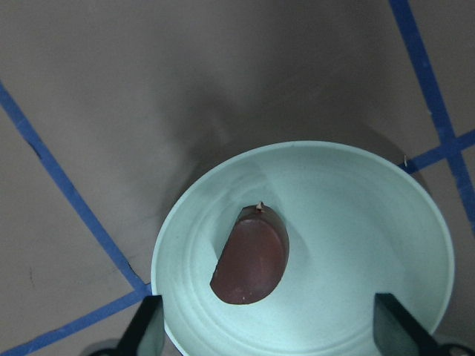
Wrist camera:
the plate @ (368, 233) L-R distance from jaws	right: 3.0 inches
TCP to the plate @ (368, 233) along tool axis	3.1 inches
